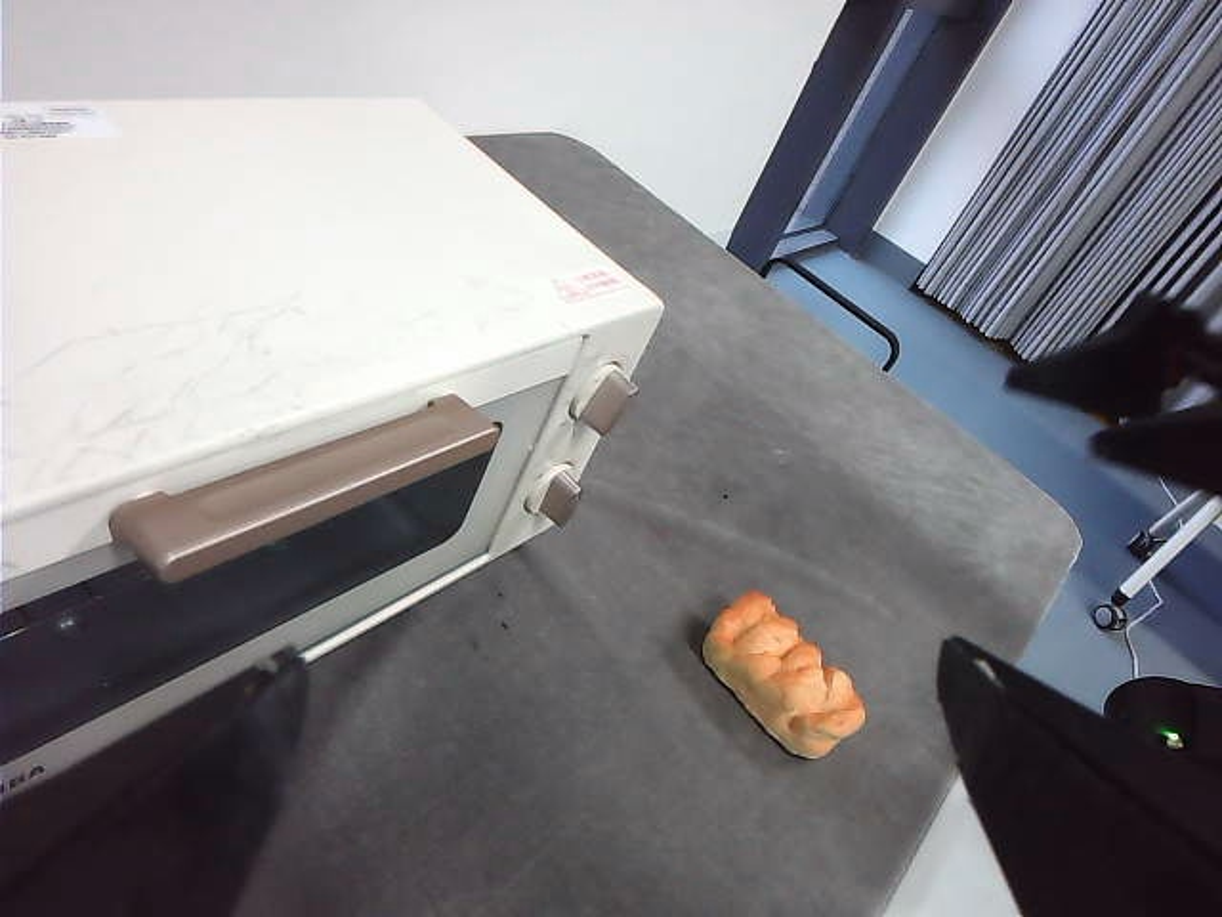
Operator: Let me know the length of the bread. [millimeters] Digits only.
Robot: 102
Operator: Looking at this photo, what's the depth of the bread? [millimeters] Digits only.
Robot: 509
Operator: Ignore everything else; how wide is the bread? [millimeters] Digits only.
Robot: 58
